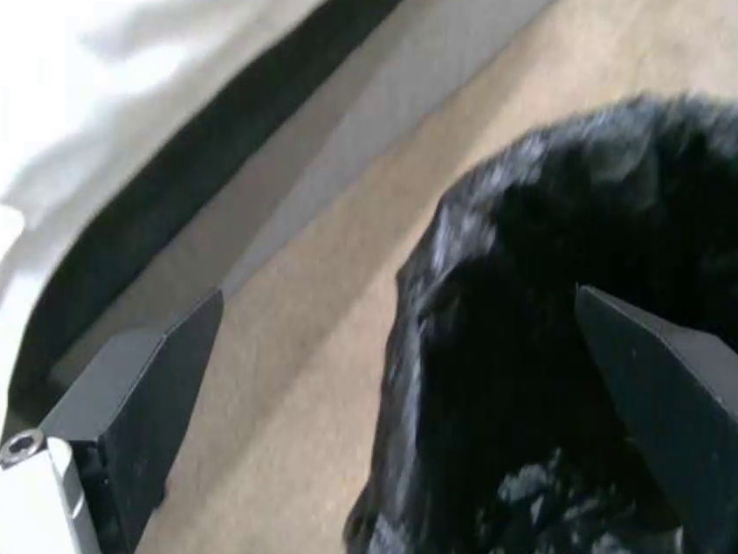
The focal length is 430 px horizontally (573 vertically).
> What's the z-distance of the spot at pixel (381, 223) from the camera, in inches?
around 22.3 in
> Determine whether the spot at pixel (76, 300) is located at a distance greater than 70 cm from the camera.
no
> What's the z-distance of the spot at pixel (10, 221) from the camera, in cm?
around 20.2 cm
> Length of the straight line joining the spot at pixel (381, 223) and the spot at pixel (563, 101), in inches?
around 12.7 in
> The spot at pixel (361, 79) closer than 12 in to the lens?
no
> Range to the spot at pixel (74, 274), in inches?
around 11.0 in
